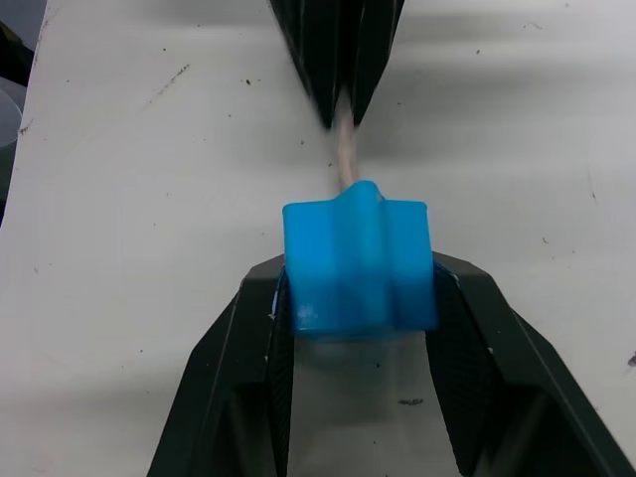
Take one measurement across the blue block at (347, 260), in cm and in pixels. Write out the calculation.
Real span ≈ 3.0 cm
Edge pixels: (285, 268), (430, 250)
Span in pixels = √((430 - 285)² + (268 - 250)²) = 146 px
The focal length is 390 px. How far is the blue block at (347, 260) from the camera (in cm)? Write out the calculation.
Distance = focal length × real span / span in pixels = 390 × 3.0 / 146 = 8.0 cm
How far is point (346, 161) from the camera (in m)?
0.109
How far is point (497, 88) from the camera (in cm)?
12.5
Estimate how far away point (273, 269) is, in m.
0.081
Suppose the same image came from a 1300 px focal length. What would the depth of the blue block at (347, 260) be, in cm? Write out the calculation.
Distance = focal length × real span / span in pixels = 1300 × 3.0 / 146 = 26.7 cm
